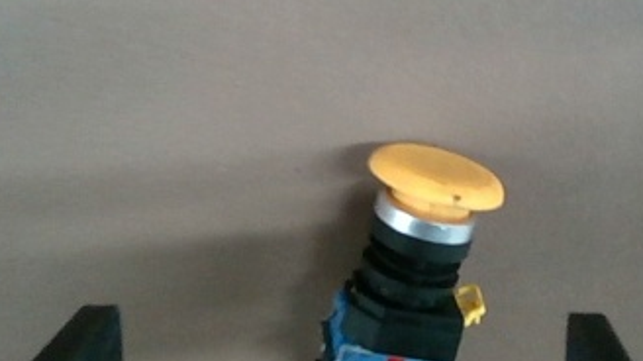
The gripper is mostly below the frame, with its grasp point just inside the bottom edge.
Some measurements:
the button at (x=410, y=291) approach depth from the fingertips (centimeters):
4.5
the button at (x=410, y=291) side relative to gripper (left/right):
right
